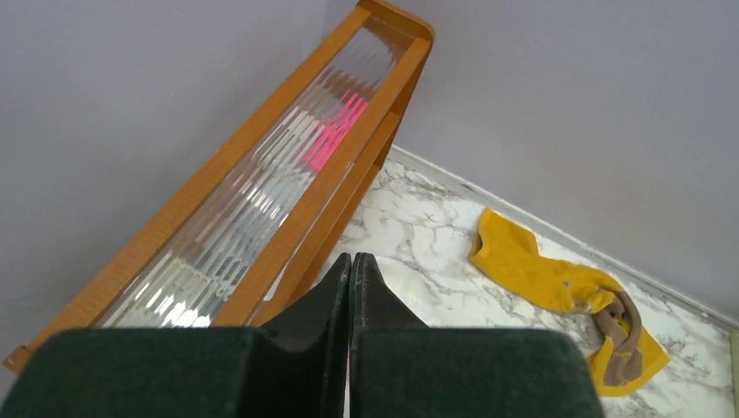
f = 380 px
1. Which one is closer up, point 705,333 or point 250,160?
Measured from the camera, the closer of point 705,333 and point 250,160 is point 250,160.
2. What's the depth to point 143,144 (centimetres)?
The distance from the camera to point 143,144 is 35.9 cm.
3. Please give distance of point 143,144 from point 561,160. Give it in centimetres.
Point 143,144 and point 561,160 sit about 60.4 cm from each other.
4. Of point 30,105 and point 565,273, is the latter farther from the camera? Yes or no?
yes
